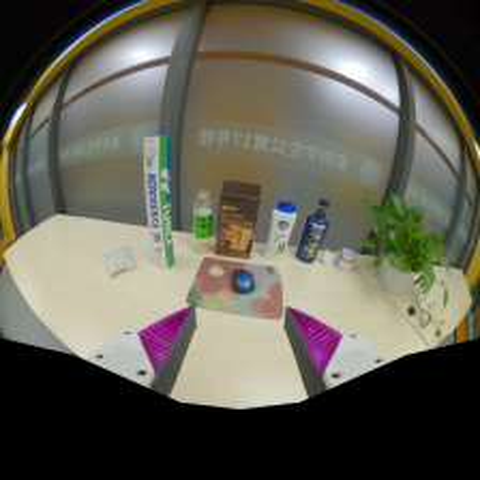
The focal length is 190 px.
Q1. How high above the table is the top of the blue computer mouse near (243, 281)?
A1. 4.0 cm

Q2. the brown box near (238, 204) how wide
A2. 10.9 cm

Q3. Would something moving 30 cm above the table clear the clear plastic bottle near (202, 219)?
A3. yes

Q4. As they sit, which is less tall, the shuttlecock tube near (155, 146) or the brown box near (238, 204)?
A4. the brown box

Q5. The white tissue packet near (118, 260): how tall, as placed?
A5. 2.8 cm

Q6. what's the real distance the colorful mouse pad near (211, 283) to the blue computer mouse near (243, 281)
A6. 9.4 cm

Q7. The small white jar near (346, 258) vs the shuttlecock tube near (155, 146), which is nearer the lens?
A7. the shuttlecock tube

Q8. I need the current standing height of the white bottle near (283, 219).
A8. 19.7 cm

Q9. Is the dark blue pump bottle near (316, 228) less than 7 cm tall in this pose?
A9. no

